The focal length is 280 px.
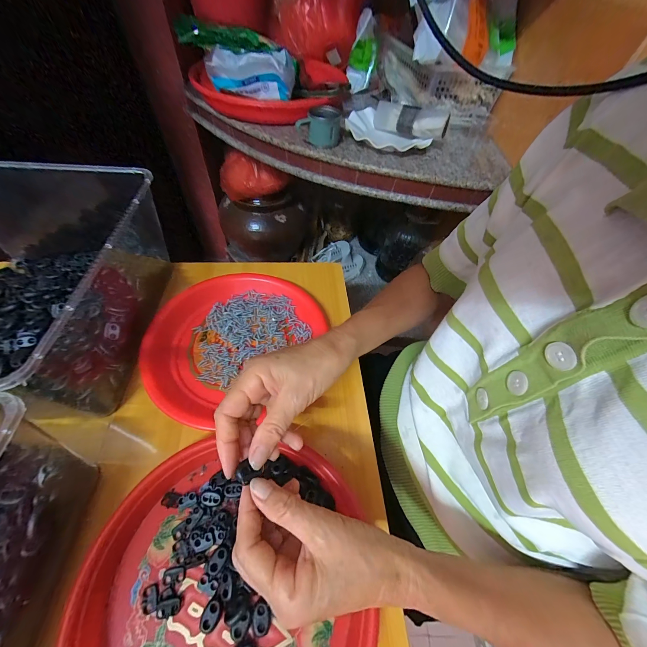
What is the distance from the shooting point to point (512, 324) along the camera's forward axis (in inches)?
8.21

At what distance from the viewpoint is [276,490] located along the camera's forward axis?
20.6 cm

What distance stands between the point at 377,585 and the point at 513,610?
0.358ft

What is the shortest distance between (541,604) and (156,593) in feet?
1.017

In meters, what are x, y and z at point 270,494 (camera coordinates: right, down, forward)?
(-0.039, 0.126, 0.203)

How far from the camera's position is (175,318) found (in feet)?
1.244

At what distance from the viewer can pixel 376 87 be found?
2.418 ft

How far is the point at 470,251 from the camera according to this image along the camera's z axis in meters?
0.297

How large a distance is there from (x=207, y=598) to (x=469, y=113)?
0.931 meters

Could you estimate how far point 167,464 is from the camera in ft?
0.904

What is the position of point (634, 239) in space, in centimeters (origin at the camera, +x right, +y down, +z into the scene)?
(16.9, -4.5, 15.0)

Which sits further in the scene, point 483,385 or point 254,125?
point 254,125

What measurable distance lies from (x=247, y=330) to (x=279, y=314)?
0.052 metres

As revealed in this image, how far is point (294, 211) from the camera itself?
0.936m

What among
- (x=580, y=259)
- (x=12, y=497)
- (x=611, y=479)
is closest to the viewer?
(x=611, y=479)

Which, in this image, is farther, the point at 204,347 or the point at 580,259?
the point at 204,347

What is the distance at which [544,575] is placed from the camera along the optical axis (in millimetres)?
238

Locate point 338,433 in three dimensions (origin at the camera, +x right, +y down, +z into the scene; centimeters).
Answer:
(1.8, 13.1, 32.9)

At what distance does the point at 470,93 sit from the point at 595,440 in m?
0.742

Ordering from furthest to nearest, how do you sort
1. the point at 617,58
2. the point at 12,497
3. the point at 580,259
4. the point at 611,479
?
the point at 617,58 > the point at 12,497 > the point at 580,259 > the point at 611,479

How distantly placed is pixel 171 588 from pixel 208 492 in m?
0.073

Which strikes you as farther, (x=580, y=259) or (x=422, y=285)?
(x=422, y=285)

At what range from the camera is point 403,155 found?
560 millimetres
